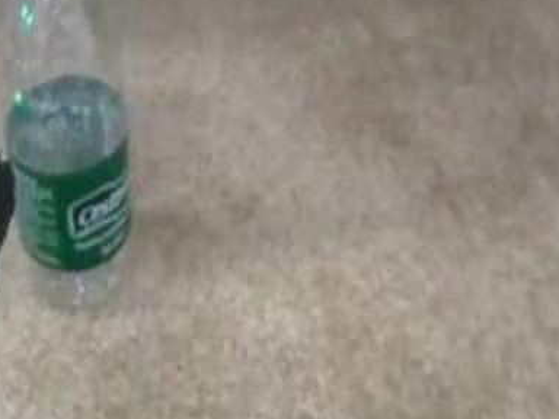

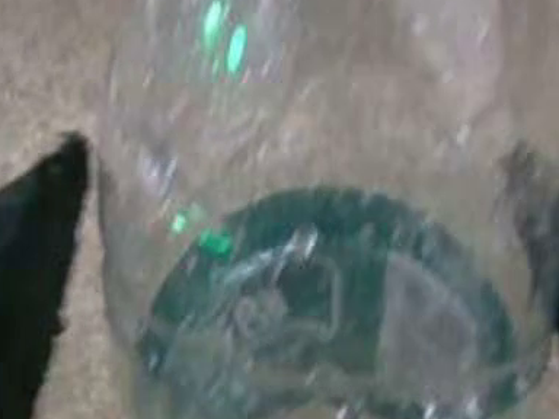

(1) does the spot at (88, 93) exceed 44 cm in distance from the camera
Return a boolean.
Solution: False
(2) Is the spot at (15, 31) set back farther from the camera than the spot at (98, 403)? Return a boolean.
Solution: True
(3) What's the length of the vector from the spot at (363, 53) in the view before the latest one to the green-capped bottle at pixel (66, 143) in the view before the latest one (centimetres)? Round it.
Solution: That's roughly 28 cm.
